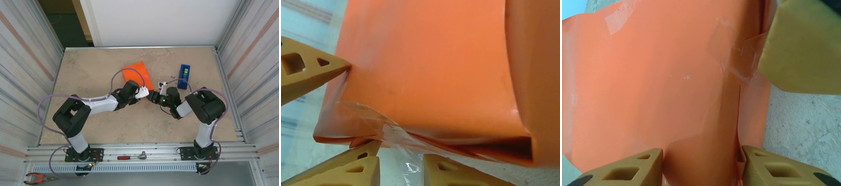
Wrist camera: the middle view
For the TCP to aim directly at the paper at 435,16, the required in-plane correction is 1 centimeter to the right and 5 centimeters up.
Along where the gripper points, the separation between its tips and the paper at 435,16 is 1 centimeter.
